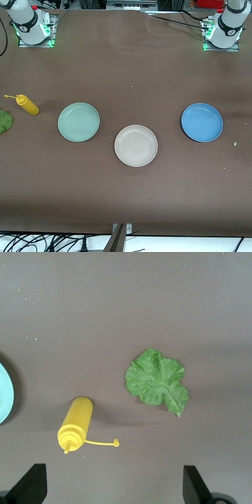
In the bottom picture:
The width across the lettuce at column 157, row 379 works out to 14.6 centimeters.
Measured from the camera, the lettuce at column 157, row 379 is 49.6 centimeters away.
